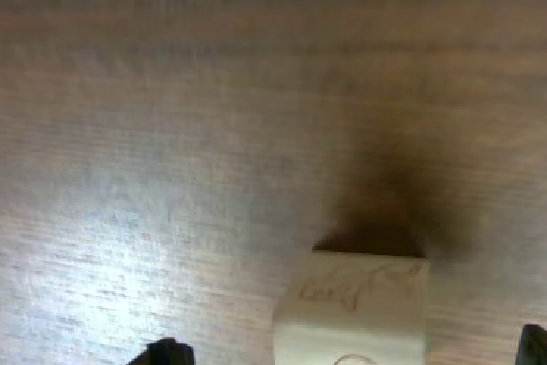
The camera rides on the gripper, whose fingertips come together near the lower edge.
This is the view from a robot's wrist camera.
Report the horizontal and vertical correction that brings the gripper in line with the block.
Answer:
Right 0.4 centimeters and up 1.1 centimeters.
